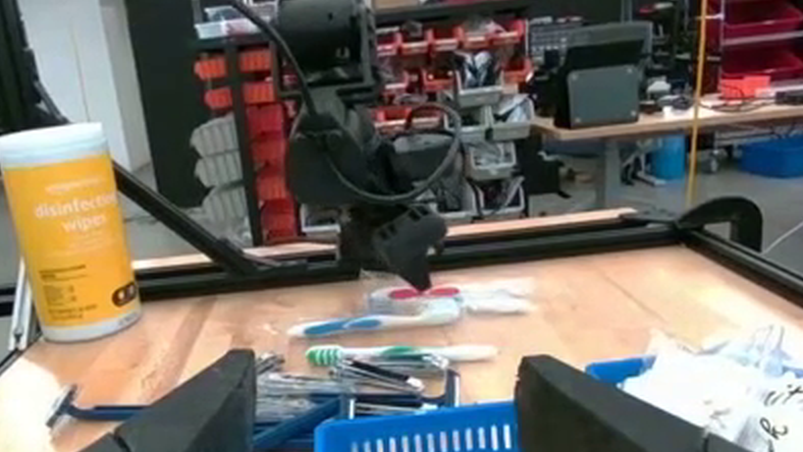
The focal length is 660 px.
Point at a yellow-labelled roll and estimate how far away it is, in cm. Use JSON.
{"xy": [58, 170], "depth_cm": 62.7}
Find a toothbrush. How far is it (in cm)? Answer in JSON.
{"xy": [325, 355], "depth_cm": 55.8}
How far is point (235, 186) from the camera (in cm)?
324.6
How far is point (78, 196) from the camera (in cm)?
64.2
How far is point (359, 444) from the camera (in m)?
0.36
